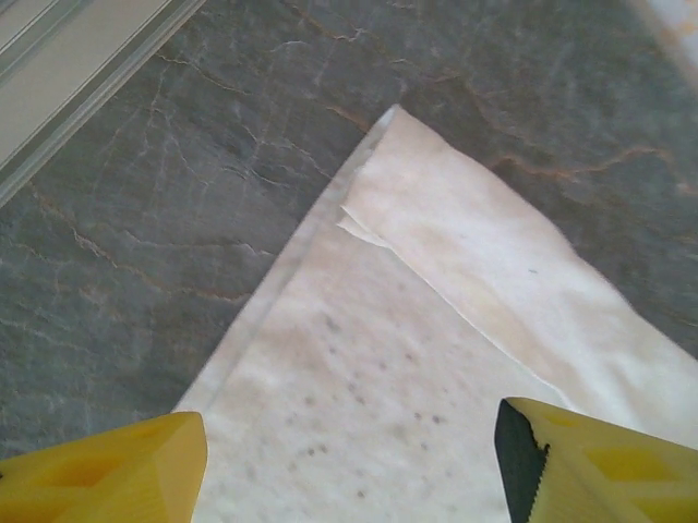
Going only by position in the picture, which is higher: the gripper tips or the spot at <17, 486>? The gripper tips
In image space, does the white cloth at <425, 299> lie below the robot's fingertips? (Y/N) N
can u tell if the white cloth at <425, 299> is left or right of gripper Right
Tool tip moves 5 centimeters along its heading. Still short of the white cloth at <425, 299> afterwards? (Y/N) Y
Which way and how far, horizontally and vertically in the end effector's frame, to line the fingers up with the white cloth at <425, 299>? Right: 3.8 centimeters, down: 3.8 centimeters
